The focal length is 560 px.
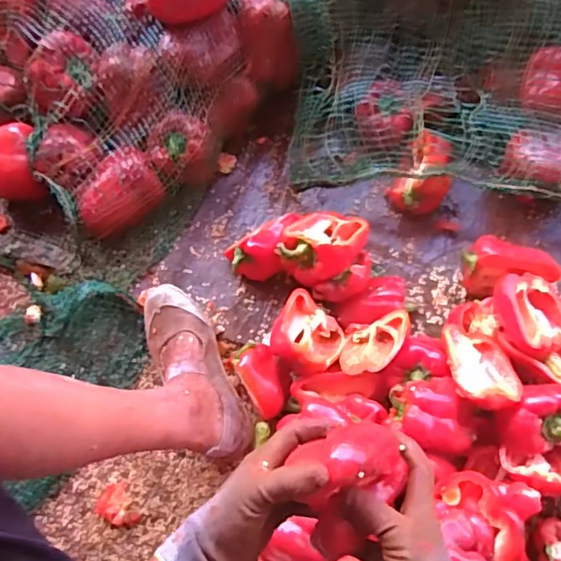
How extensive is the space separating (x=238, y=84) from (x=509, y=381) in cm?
52.7

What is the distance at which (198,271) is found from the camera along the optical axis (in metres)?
0.800

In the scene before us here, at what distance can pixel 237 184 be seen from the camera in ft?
2.778

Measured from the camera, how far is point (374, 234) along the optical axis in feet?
2.684

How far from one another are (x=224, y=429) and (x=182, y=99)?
43.5 cm

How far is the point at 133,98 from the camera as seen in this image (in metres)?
0.771

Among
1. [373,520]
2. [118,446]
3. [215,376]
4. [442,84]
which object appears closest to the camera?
[373,520]

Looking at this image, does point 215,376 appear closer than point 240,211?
Yes

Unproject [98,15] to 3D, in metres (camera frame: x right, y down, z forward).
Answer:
(-0.237, -0.344, 0.776)

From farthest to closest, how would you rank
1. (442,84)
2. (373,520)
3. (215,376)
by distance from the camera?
(442,84)
(215,376)
(373,520)

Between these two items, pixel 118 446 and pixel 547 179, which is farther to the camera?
pixel 547 179

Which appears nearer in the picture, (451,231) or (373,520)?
(373,520)

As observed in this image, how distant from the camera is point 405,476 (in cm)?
46.1

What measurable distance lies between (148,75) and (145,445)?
0.482 m

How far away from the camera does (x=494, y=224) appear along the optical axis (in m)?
0.814

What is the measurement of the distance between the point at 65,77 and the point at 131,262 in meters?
0.255

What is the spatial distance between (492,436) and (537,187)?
0.334m

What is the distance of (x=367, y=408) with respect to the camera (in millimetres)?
631

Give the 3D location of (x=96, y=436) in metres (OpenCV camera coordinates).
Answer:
(-0.167, 0.144, 0.505)

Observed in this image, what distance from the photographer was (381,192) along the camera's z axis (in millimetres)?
842

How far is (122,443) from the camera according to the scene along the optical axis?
1.772 feet

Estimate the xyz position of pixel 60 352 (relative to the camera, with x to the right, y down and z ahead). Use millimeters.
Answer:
(-305, 103, 782)

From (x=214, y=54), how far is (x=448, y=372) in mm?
508
